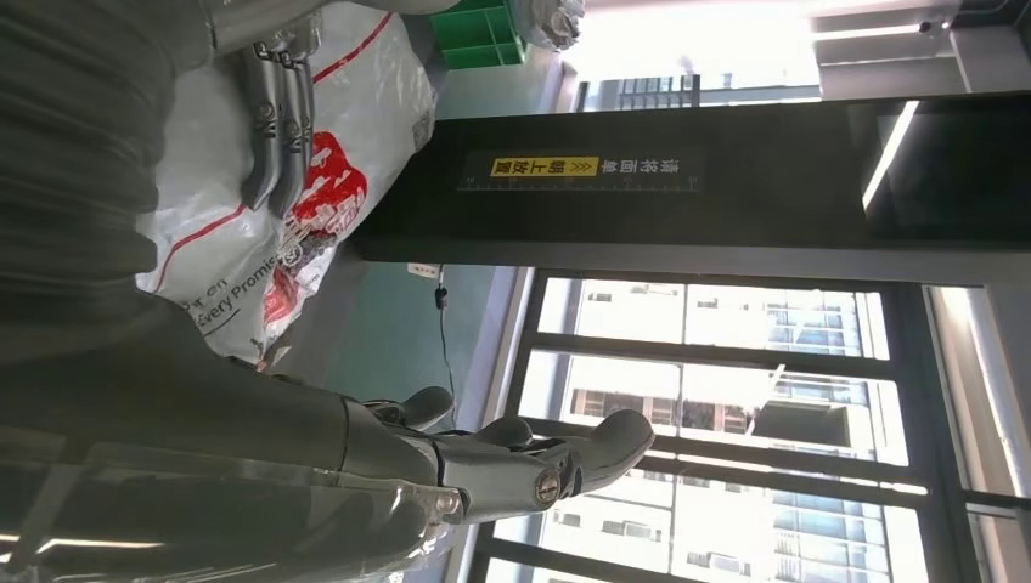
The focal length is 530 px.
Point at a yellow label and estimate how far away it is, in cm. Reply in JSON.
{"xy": [536, 168], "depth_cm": 44.7}
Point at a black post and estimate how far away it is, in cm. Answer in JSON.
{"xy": [681, 182], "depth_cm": 40.0}
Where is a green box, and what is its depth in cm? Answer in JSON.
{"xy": [480, 29], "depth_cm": 58.0}
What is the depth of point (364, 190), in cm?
40.2
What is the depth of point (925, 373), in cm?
250.3
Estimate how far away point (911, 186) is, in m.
0.346
